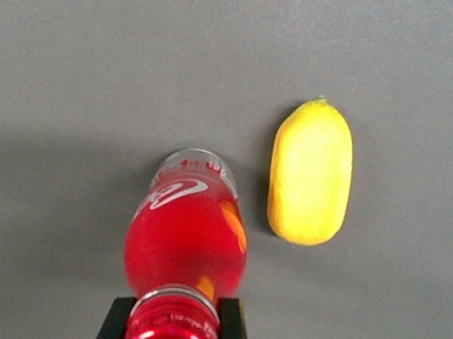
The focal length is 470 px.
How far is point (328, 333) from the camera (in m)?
0.328
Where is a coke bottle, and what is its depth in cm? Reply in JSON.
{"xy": [185, 246], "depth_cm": 16.8}
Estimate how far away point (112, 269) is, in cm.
31.8
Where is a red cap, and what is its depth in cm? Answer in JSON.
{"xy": [172, 337], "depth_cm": 11.8}
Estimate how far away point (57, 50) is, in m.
0.288
